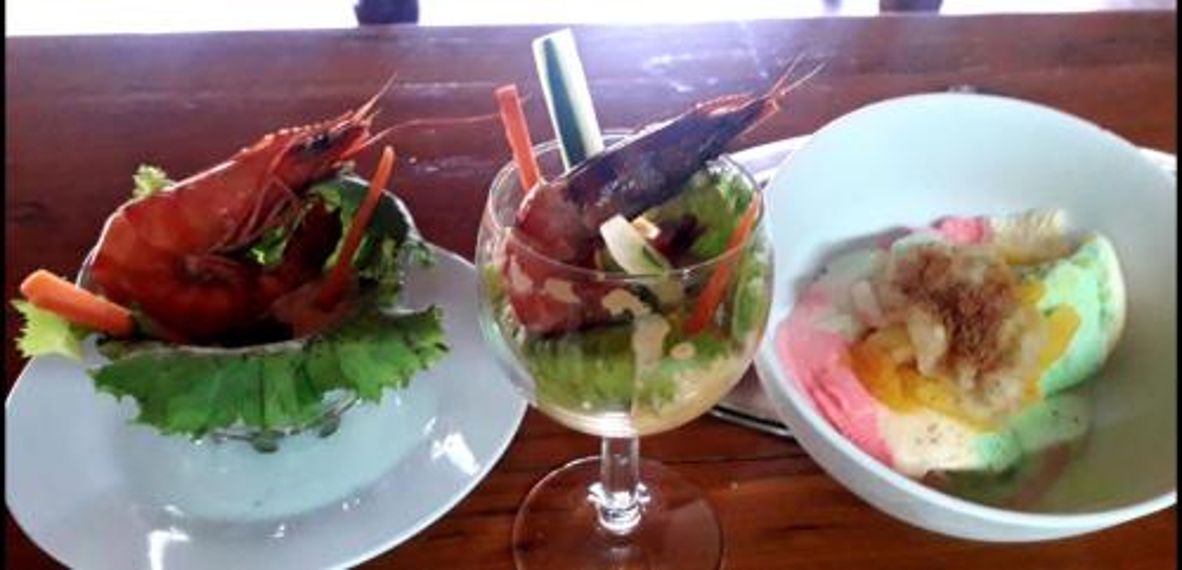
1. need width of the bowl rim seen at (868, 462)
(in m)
Probably around 0.132m.
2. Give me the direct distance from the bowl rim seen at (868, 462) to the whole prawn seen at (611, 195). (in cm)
approx 10.3cm
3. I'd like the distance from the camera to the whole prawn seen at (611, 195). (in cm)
That's 49.1cm.
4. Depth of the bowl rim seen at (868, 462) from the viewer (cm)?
Depth: 49.3cm.
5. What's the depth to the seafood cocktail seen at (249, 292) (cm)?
It's about 56.0cm away.
